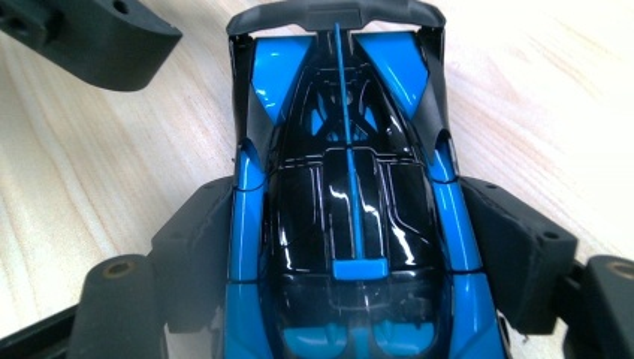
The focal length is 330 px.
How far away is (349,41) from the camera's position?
3.53 inches

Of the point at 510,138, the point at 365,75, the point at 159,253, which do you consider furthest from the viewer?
the point at 510,138

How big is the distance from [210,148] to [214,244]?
0.197ft

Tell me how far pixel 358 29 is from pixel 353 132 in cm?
3.5

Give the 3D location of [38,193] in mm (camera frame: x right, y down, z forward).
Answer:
(-99, 5, 114)

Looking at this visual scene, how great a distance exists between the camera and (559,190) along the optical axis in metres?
0.113

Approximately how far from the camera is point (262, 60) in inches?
3.51

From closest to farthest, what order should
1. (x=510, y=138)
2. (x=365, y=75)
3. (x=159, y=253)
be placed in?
1. (x=159, y=253)
2. (x=365, y=75)
3. (x=510, y=138)

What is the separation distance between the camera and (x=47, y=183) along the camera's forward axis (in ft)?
0.381

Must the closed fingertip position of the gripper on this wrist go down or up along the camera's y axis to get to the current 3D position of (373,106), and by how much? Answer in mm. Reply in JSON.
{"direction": "up", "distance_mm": 24}

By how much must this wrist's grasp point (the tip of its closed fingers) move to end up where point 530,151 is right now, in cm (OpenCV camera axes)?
(7.0, -1.7, 0.7)

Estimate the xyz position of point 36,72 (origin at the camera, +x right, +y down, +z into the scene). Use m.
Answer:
(-0.120, -0.046, 0.139)

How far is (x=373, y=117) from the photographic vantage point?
79 millimetres

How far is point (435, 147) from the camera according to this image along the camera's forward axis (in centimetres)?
7.9

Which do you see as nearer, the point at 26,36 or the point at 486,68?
the point at 26,36

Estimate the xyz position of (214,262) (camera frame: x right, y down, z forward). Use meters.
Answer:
(-0.022, 0.018, 0.070)

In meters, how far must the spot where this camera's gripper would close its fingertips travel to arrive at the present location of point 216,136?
0.053

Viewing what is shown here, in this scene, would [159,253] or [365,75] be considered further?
[365,75]

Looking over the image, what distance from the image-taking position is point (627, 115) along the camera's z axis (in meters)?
0.126

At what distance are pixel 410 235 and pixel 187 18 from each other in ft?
0.476

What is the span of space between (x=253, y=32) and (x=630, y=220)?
0.446 ft

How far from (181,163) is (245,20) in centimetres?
5.7

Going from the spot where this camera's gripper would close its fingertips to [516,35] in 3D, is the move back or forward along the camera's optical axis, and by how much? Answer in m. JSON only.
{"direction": "forward", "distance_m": 0.033}

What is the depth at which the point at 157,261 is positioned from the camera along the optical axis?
0.061 metres

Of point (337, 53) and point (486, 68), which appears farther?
point (486, 68)

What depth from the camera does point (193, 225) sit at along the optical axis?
0.066 metres

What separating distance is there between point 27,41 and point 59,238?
2.77 inches
